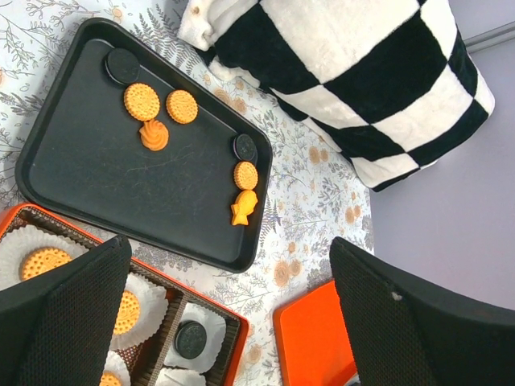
Query: If this photo were mirrored horizontally, which would appear on the left, the orange cookie at x=140, y=96 or the round cookie at x=45, y=259?
Result: The orange cookie.
Query: Would the orange cookie at x=140, y=96 survive a crop that discards the left half of the image?
Result: No.
Query: In the camera view, which side of the round cookie at x=45, y=259, left or right, faces toward the gripper?
Result: Right.
